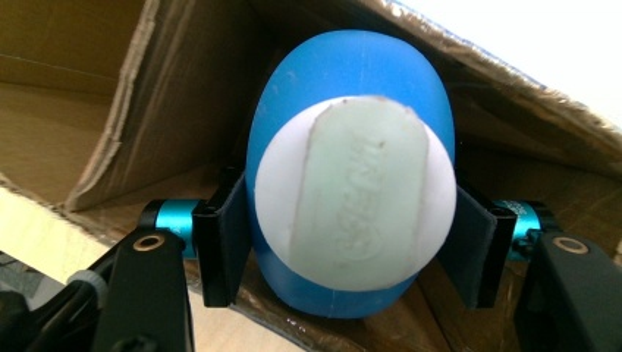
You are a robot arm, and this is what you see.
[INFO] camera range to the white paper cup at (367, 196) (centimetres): Not in frame.
